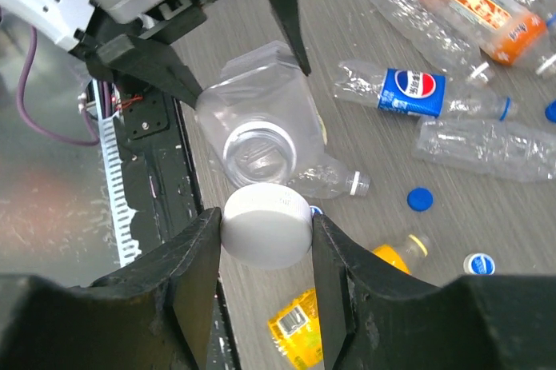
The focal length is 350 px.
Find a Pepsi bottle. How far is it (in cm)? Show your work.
Location: (406, 92)
Edge pixels: (335, 79), (516, 111)
Span in pixels = √((516 - 335)² + (111 - 79)²) = 184 px
Actual span ≈ 22.4 cm
Depth = focal length · actual span / span in pixels = 350 · 22.4 / 184 = 42.6 cm
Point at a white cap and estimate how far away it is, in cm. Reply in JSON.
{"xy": [267, 229], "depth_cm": 13.9}
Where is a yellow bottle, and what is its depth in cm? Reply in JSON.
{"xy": [293, 324], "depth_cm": 37.8}
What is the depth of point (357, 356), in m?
0.071
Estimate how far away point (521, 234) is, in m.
0.421
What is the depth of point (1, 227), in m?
0.536
